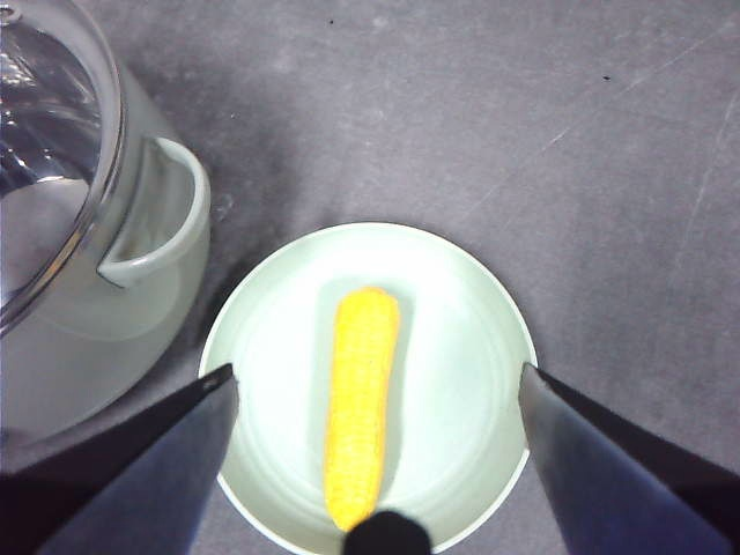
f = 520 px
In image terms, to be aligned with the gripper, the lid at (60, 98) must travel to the right.
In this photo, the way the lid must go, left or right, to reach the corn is right.
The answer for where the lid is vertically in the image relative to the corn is up.
